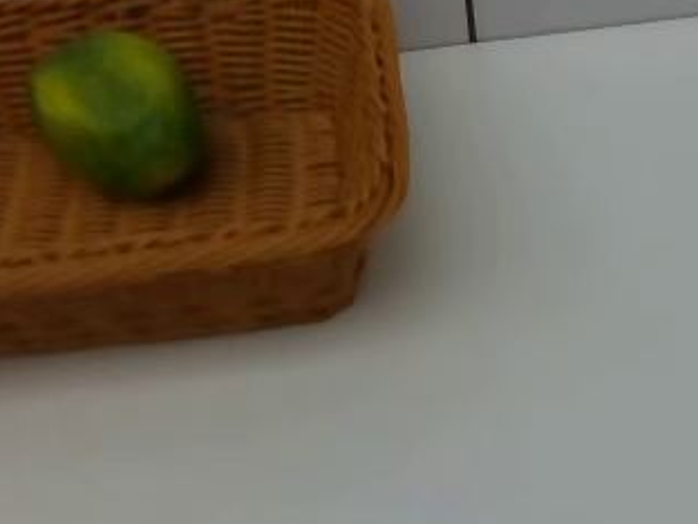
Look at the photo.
Poking the green fruit at (112,113) so it moves away from the image's vertical centre line: left or right side? Answer in JSON. Answer: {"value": "right"}
In a selfie-style mirrored version of this photo, is the green fruit at (112,113) on the left side? Answer in JSON. Answer: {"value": "no"}
